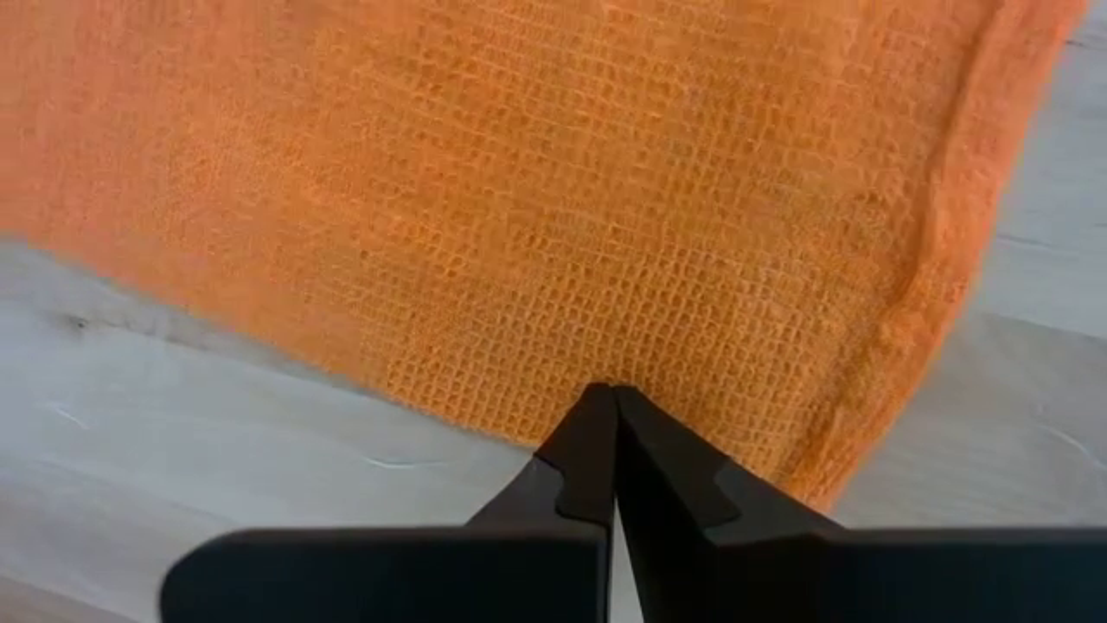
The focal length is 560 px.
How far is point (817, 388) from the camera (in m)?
0.102
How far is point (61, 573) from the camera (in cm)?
14.9
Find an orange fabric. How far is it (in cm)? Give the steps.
Location: (509, 199)
Opposite edges: (59, 252), (979, 252)
Size in pixels = 979 − 59 = 920 px
Physical size ≈ 17.9 cm
Distance = focal length × physical size ÷ size in pixels = 560 × 17.9 ÷ 920 = 10.9 cm
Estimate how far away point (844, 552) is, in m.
0.035
